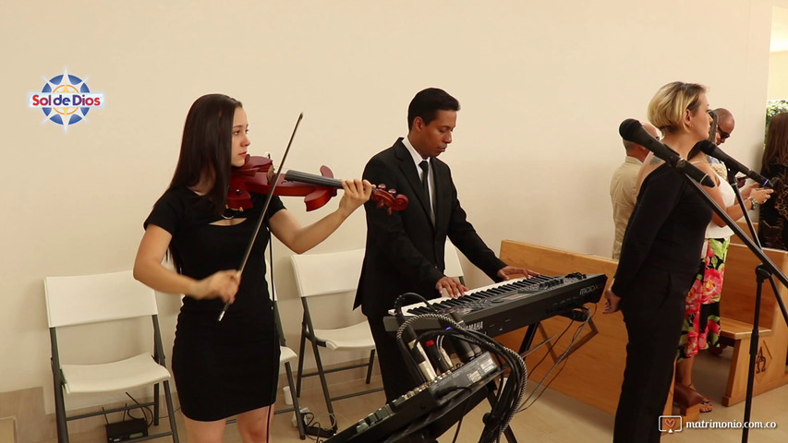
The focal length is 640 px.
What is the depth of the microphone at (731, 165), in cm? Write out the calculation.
Edge pixels: (700, 141), (771, 187)
True size across the line of sight ~ 25.5 cm
Size in pixels = sqrt((771 - 700)**2 + (187 - 141)**2) = 85 px
Distance from the camera = focal length * true size / size in pixels = 640 * 25.5 / 85 = 192.0 cm
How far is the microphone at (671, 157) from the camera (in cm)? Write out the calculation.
Edge pixels: (619, 126), (713, 182)
True size across the line of sight ~ 29.7 cm
Size in pixels = sqrt((713 - 619)**2 + (182 - 126)**2) = 109 px
Distance from the camera = focal length * true size / size in pixels = 640 * 29.7 / 109 = 174.4 cm
